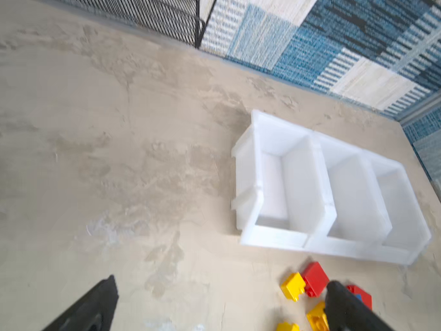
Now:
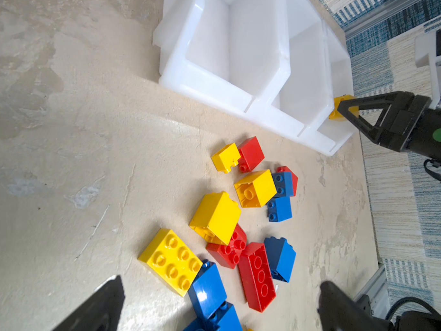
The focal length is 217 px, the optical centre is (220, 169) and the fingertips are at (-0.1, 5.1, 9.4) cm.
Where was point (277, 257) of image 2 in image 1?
out of view
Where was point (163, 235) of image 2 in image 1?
out of view
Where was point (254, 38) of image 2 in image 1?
[302, 186]
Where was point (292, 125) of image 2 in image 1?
[352, 247]
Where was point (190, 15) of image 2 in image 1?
[256, 202]
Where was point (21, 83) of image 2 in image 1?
[165, 260]
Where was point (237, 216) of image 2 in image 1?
out of view
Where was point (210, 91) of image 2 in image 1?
[274, 240]
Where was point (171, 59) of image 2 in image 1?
[246, 227]
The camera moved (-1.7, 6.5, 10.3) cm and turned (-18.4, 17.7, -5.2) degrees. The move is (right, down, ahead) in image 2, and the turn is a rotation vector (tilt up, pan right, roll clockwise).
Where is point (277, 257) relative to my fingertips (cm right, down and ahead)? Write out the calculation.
Match in image 1: out of view, so can't triangulate
Depth ≈ 27.4 cm
Right of the camera ≈ 7.2 cm
Down from the camera ≈ 10.4 cm
From the fingertips = (right, down, depth) − fingertips = (7.2, 10.4, 27.4) − (-0.1, 5.1, 9.4) = (7.3, 5.3, 18.0) cm
Would closing now pinch that exact spot? no
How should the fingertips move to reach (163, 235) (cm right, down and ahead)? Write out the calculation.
Match in image 1: out of view, so can't triangulate
Depth ≈ 19.0 cm
Right of the camera ≈ -5.0 cm
Down from the camera ≈ 5.4 cm
From the fingertips = (right, down, depth) − fingertips = (-5.0, 5.4, 19.0) − (-0.1, 5.1, 9.4) = (-4.9, 0.3, 9.6) cm
Would closing now pinch that exact spot? no
